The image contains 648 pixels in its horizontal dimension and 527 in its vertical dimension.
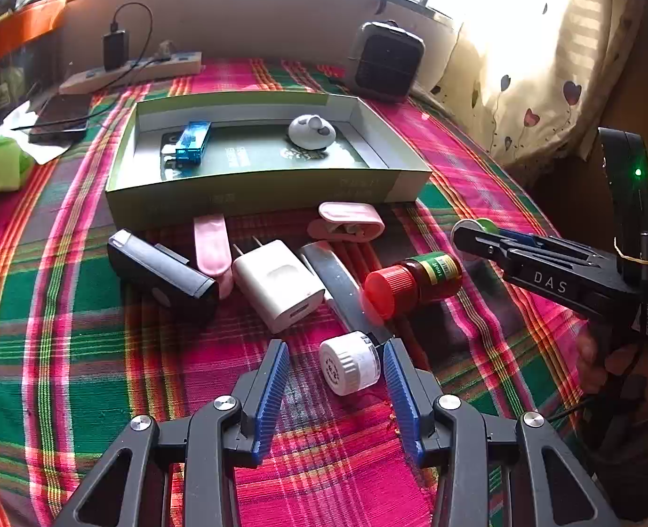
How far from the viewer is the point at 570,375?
0.549ft

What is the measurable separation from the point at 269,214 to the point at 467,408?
0.165m

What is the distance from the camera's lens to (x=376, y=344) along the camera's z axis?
141mm

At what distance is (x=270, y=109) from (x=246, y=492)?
0.310 metres

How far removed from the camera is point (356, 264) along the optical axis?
0.607ft

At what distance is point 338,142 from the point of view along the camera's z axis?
27.9 centimetres

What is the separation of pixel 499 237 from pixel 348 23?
0.581m

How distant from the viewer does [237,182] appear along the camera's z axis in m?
0.162

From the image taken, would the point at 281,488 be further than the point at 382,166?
No

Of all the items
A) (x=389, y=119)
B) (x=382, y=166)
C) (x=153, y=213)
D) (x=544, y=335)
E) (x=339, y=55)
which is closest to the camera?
(x=153, y=213)

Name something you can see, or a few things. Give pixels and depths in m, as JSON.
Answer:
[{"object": "white cap", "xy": [350, 364], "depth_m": 0.117}, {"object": "black case", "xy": [160, 276], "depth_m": 0.117}, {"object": "white charger", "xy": [277, 283], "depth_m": 0.138}]

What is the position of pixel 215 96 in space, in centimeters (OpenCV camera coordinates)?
(-10.5, -16.1, 23.3)

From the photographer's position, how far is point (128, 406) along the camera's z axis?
0.326ft

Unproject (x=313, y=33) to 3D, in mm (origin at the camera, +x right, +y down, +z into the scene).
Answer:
(-26, -483, 468)

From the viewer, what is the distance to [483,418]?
6.4cm

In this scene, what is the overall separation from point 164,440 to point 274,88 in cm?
41.2

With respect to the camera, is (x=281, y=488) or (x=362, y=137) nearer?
(x=281, y=488)

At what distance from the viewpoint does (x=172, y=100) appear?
0.708 ft
